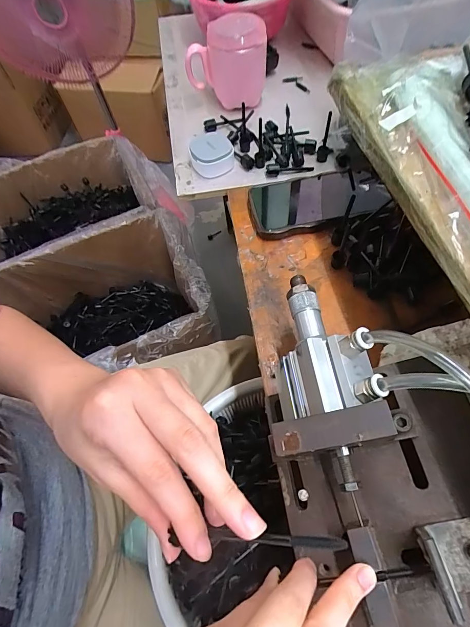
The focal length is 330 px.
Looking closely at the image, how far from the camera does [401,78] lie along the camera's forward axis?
25.6 cm

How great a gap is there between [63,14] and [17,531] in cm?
91.3

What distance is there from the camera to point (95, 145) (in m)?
0.900

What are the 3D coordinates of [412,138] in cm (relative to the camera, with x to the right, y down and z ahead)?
(12.9, -12.6, 23.8)

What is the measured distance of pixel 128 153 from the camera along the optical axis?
3.045 feet

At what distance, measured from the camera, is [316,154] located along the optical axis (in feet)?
1.458

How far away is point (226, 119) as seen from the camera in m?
0.483

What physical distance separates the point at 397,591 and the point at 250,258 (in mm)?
306

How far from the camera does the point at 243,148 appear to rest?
455 mm

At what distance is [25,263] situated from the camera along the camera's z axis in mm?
740

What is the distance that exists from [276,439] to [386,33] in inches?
18.43

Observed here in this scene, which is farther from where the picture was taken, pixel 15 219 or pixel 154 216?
pixel 15 219

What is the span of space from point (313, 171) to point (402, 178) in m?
0.221

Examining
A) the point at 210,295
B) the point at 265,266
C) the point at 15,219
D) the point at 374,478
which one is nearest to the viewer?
the point at 374,478

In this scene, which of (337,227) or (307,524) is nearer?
(307,524)

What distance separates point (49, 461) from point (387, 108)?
43.5 centimetres

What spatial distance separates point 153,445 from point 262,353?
177 mm

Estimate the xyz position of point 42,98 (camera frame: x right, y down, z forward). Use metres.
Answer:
(-0.815, -0.911, 1.456)

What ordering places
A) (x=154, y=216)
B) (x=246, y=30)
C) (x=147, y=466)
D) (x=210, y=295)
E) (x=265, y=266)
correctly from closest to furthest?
(x=147, y=466)
(x=265, y=266)
(x=246, y=30)
(x=210, y=295)
(x=154, y=216)

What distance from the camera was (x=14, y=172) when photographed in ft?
2.983

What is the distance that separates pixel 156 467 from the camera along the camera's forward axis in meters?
0.158

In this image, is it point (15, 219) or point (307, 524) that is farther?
point (15, 219)

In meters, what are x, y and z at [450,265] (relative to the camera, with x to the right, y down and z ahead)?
(0.129, -0.029, 0.194)
